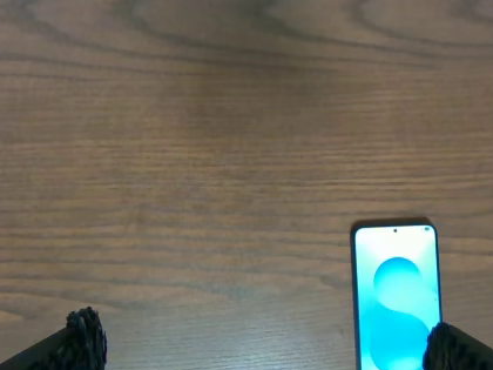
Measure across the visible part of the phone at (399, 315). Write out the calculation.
Physical size ~ 7.5 cm
Endpoints: (355, 318), (441, 314)
Apparent size = sqrt((441 - 355)**2 + (318 - 314)**2) = 86 px
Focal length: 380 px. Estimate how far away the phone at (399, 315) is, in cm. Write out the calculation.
Depth = focal length * physical size / apparent size = 380 * 7.5 / 86 = 33.1 cm
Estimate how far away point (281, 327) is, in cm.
31.9
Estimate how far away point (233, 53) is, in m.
0.330
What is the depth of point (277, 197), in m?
0.326
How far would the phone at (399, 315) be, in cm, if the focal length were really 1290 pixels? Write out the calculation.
Depth = focal length * physical size / apparent size = 1290 * 7.5 / 86 = 112.5 cm
